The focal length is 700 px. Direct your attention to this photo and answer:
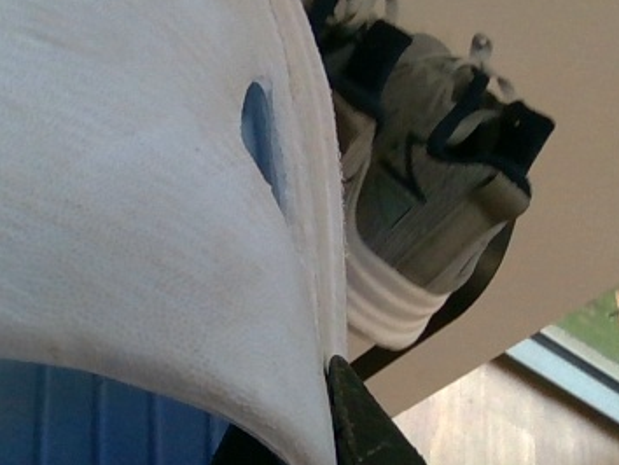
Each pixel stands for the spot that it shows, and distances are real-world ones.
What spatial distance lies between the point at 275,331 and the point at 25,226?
0.092 ft

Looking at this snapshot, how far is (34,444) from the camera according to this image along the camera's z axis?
129 mm

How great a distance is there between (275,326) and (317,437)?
13 millimetres

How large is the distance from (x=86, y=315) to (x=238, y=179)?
24 mm

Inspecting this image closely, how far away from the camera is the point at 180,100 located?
0.248ft

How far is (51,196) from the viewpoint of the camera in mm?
62

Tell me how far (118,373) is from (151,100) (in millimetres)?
29

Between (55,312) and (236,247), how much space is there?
0.066 feet

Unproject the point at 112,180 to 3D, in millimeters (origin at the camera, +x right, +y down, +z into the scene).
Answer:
(-19, -5, 65)

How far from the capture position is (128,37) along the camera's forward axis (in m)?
0.075

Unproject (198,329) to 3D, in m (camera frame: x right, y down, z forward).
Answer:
(-0.011, 0.009, 0.067)

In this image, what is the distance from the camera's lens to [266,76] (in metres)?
0.105

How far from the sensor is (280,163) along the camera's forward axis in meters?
0.102

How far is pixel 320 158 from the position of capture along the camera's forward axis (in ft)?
0.379

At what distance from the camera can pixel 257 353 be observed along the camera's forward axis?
0.234 feet

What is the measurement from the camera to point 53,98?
6.6 centimetres

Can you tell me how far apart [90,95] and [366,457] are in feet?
0.156

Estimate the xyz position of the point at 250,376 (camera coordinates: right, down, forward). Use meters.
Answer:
(-0.006, 0.014, 0.070)
